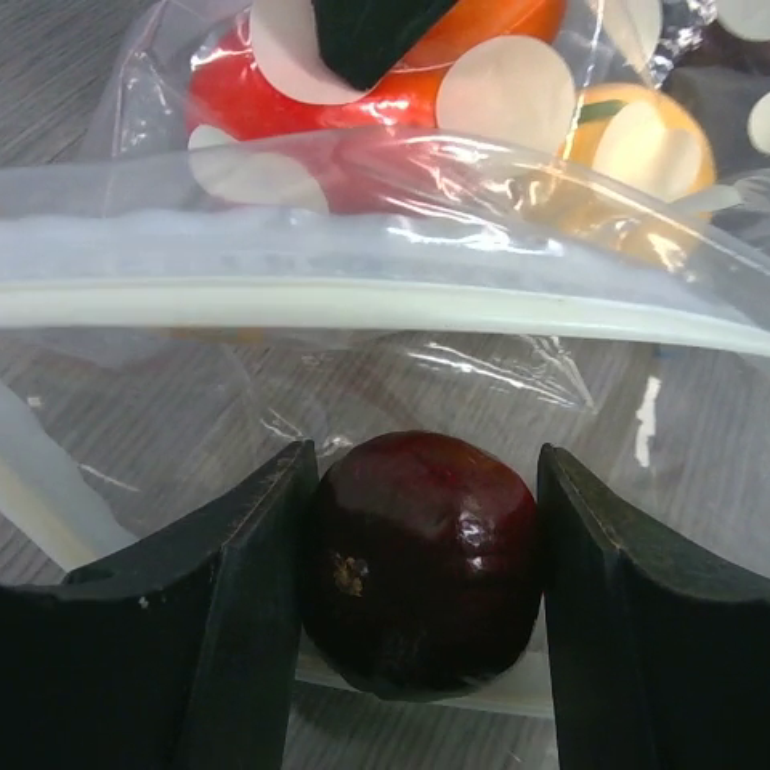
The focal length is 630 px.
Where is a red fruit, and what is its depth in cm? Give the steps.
Position in the image: (421, 578)
Opposite edges: (421, 432), (421, 700)
Apparent size = 700 - 432 = 268 px
Physical size ≈ 4.6 cm
Distance = focal length × physical size / apparent size = 630 × 4.6 / 268 = 10.8 cm
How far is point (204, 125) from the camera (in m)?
0.136
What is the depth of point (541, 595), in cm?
11.8
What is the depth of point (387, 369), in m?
0.177
